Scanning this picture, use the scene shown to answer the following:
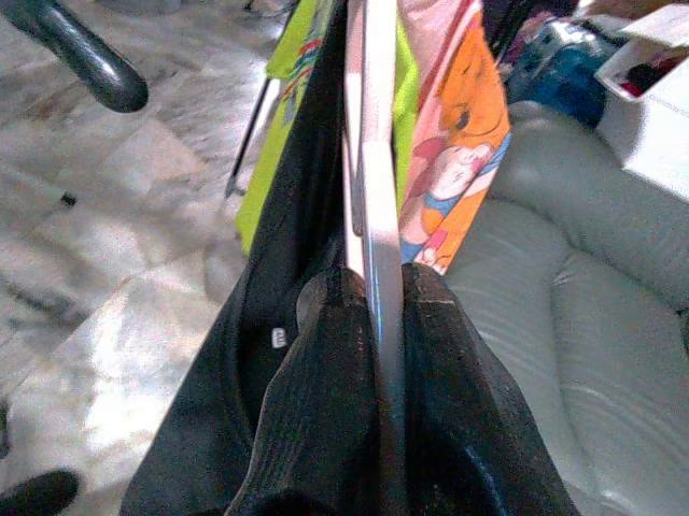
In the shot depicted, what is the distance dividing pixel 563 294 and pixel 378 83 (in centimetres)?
78.7

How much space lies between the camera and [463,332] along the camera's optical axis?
7.0 cm

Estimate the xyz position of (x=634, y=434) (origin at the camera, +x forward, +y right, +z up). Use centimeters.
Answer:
(57.2, 38.7, -24.3)

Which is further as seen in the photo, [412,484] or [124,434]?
[124,434]

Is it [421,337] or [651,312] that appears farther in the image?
[651,312]

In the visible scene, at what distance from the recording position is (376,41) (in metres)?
0.089

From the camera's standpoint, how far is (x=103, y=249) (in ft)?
3.317

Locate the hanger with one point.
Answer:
(379, 215)

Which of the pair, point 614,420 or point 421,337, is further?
point 614,420

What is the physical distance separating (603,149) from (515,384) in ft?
3.185

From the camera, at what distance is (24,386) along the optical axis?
2.479 ft

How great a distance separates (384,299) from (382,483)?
1.13 inches

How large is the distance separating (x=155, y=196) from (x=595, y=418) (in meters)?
1.124

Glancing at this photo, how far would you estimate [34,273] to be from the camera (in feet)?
3.002

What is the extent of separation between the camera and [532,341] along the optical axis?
0.620 metres

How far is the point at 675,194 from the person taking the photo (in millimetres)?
845

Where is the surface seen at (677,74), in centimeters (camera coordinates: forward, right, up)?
(77.1, 59.8, 31.9)

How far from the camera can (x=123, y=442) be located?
73.3 cm
